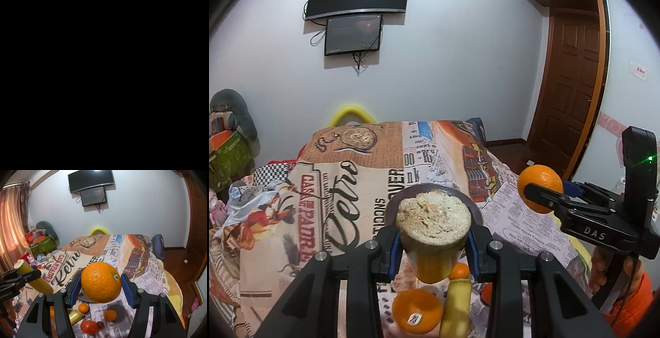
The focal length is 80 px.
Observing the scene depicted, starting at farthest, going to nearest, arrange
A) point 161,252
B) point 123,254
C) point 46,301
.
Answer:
point 161,252
point 123,254
point 46,301

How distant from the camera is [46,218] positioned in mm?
1289

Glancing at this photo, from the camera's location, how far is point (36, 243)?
111.6 cm

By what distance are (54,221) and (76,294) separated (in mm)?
1710

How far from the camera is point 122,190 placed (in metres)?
0.92

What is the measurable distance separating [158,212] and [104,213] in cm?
98.2

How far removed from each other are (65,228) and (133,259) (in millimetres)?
1415

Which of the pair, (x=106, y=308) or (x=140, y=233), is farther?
(x=140, y=233)

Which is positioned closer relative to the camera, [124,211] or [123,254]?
[123,254]

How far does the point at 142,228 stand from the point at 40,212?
2.13 metres

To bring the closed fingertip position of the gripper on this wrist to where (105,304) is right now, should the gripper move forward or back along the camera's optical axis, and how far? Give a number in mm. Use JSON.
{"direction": "forward", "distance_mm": 101}

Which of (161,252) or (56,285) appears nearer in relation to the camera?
(56,285)

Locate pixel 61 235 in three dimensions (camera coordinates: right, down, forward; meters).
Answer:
(-0.819, -0.420, 1.475)

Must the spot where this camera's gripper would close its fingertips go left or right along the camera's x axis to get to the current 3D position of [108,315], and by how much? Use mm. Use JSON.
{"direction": "right", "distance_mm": 20}

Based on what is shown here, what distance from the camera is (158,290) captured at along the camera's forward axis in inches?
8.81

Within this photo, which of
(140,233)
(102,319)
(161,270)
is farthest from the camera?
(140,233)

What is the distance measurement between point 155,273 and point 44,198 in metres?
2.08

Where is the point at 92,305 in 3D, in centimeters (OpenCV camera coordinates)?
(-3.0, 16.7, 23.3)

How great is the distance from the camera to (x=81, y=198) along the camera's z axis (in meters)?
1.00

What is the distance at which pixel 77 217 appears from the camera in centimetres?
125.6

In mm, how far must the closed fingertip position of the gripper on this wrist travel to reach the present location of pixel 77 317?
171

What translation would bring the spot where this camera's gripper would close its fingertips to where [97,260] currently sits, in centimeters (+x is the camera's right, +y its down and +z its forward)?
(-2.4, -0.8, 32.8)

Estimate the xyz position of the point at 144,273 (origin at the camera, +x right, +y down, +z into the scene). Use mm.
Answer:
(187, 78, 309)

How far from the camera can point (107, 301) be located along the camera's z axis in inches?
3.60

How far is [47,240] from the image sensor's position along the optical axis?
1332 mm

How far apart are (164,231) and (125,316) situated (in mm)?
1626

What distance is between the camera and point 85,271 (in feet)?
0.34
